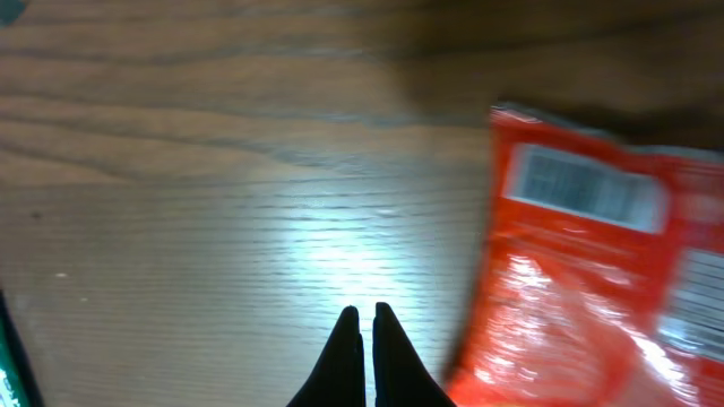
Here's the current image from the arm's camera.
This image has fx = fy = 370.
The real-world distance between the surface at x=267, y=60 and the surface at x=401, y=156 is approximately 6.7 cm.
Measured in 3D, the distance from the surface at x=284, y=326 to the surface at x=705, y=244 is 18.0 cm.
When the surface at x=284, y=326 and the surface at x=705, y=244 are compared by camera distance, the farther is the surface at x=284, y=326.
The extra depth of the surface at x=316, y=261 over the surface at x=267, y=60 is 3.0 cm.
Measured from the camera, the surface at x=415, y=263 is 17.1 cm away.
